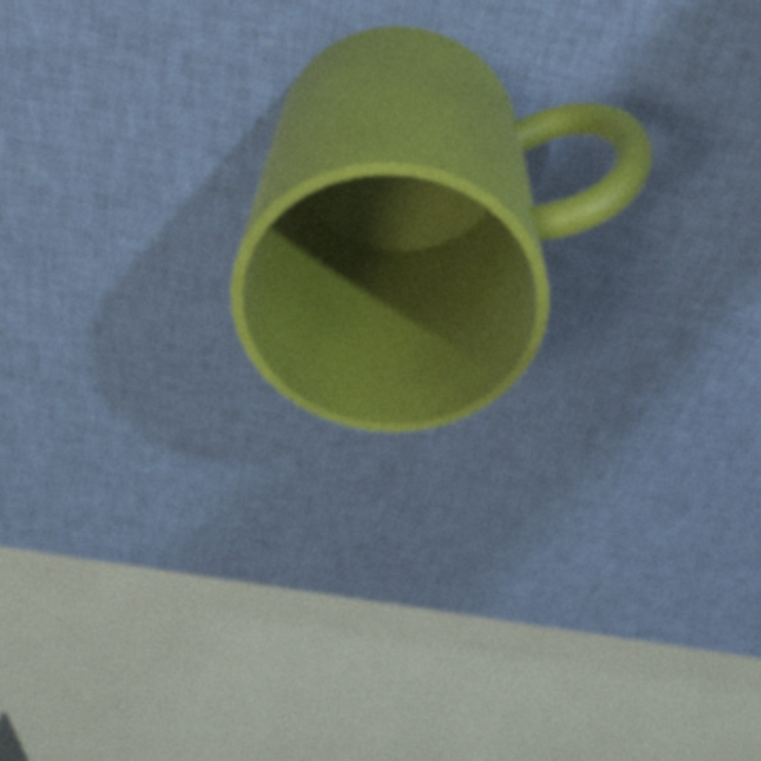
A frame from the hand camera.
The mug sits twenty-six centimetres from the gripper's fingertips.
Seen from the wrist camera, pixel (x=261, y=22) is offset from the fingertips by six centimetres left.
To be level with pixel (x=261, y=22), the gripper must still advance twenty-six centimetres.
